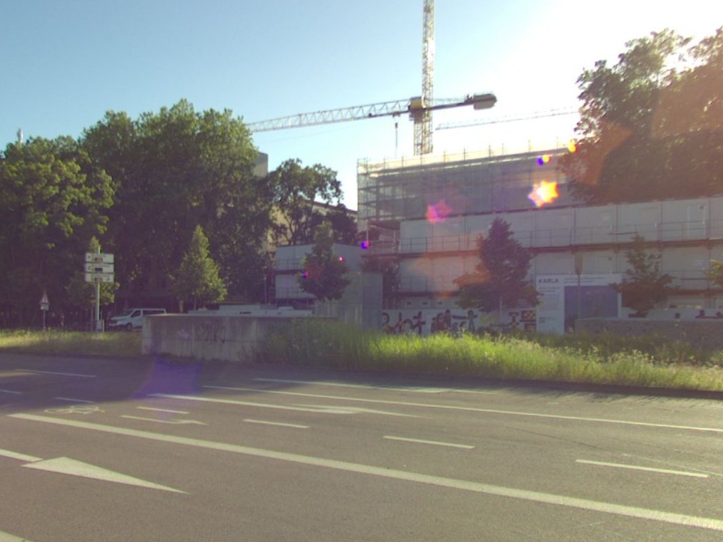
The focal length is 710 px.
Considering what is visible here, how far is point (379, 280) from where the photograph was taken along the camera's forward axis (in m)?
47.5

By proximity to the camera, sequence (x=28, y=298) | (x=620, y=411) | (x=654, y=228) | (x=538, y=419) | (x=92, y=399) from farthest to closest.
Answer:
(x=28, y=298) → (x=654, y=228) → (x=92, y=399) → (x=620, y=411) → (x=538, y=419)

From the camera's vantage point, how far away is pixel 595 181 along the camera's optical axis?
64.4 m

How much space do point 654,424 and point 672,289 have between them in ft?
122

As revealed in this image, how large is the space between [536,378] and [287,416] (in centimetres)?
539

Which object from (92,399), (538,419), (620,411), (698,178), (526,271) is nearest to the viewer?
(538,419)

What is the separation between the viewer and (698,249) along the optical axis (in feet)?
153

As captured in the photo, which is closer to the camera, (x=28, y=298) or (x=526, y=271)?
(x=526, y=271)

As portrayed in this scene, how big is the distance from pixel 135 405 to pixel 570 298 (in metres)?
41.3

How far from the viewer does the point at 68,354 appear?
19.3m

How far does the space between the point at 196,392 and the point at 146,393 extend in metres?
0.88

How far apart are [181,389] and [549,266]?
41298mm

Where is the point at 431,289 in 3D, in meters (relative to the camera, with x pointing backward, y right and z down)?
(-54.49, 4.95, 1.38)

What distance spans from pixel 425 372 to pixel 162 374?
5555 millimetres

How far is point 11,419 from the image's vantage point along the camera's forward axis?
8910 mm

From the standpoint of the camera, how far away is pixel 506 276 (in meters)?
30.5

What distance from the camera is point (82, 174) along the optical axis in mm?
65673

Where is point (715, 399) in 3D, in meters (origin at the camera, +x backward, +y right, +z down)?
(-11.28, 4.98, 1.82)

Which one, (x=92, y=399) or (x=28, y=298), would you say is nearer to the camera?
(x=92, y=399)

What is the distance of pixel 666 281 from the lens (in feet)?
142

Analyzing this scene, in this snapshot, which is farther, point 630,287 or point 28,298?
point 28,298

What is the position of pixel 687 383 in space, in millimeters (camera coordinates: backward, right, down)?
(-12011, 4906, 1700)

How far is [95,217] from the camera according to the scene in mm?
62992
